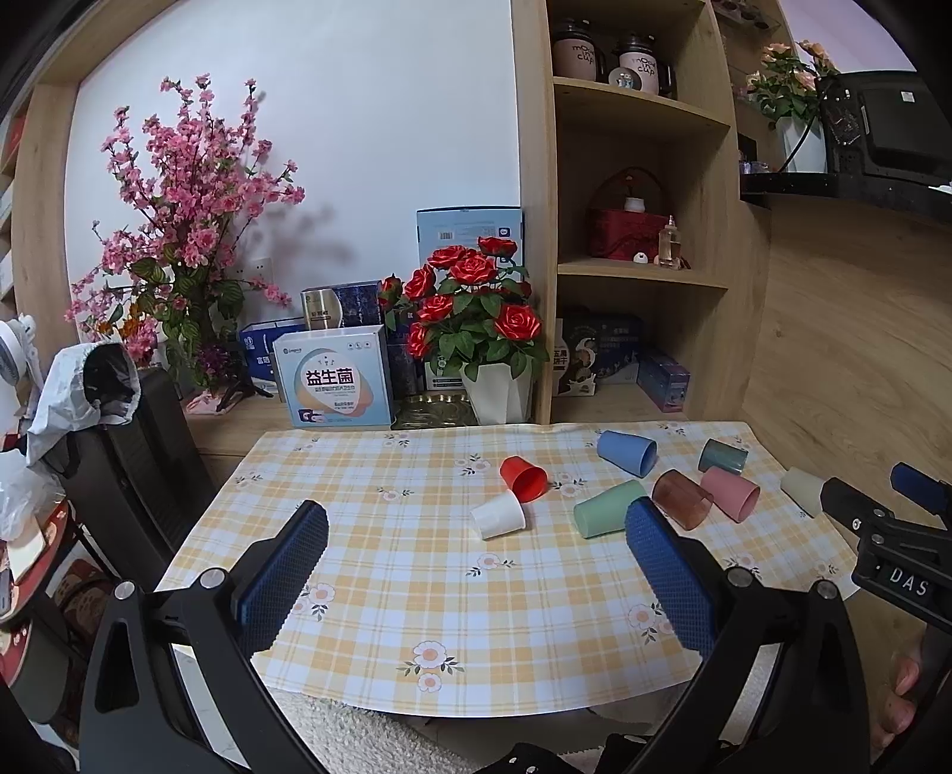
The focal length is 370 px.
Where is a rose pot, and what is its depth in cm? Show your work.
Location: (497, 396)
Edges: (469, 395), (530, 391)
Size in the image = sqrt((530 - 469)^2 + (395 - 391)^2) = 61 px
Actual size: about 12.6 cm
Distance from the camera = focal length * actual size / size in the image = 370 * 12.6 / 61 = 76.4 cm
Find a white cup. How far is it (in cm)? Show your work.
Location: (497, 517)
Edges: (473, 521), (521, 507)
Size in the image = sqrt((521 - 473)^2 + (521 - 507)^2) = 50 px
Actual size: about 6.8 cm
Distance from the camera = focal length * actual size / size in the image = 370 * 6.8 / 50 = 50.3 cm
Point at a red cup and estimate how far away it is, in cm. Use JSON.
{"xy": [527, 479], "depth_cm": 58.7}
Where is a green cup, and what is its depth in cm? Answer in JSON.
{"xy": [600, 514], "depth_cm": 47.0}
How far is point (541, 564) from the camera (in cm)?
45.4
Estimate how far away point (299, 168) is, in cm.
81.4
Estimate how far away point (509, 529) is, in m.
0.488
